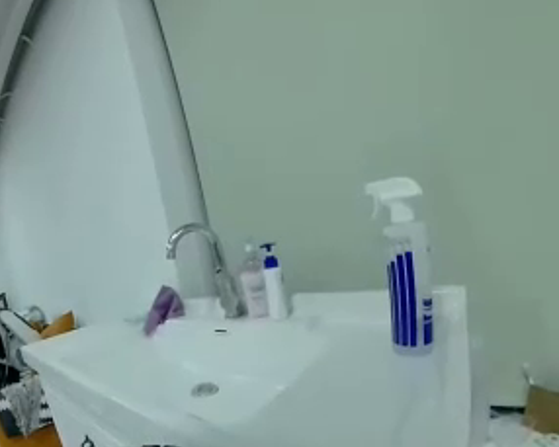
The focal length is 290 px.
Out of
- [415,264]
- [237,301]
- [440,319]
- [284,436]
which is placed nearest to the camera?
[284,436]

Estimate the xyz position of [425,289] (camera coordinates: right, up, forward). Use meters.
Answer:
(0.205, -0.082, 0.419)

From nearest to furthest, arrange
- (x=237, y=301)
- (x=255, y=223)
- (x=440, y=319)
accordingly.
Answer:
(x=440, y=319) → (x=237, y=301) → (x=255, y=223)

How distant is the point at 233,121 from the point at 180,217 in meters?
0.365

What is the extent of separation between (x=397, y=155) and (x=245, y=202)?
1.541 feet

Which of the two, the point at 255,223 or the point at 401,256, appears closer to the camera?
the point at 401,256

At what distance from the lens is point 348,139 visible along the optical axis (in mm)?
840

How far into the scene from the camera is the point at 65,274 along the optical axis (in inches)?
57.62

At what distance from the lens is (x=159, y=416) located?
0.824 feet

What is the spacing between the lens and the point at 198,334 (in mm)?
719

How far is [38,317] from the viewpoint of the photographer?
5.958ft

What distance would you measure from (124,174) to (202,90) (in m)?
0.424

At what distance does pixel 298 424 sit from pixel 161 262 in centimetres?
84.6

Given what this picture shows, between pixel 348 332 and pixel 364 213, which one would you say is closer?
pixel 348 332

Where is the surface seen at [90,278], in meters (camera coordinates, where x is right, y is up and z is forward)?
(-0.936, -0.243, 1.277)

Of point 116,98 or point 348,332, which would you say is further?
point 116,98

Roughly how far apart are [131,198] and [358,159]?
2.535 ft

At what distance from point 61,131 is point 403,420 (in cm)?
177.4

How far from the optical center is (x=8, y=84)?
180.9 cm

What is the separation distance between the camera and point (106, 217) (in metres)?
1.142

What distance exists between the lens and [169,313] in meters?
0.839

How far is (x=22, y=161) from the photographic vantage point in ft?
5.654

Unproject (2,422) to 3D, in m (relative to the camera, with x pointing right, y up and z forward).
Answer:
(-1.049, -0.752, 0.639)
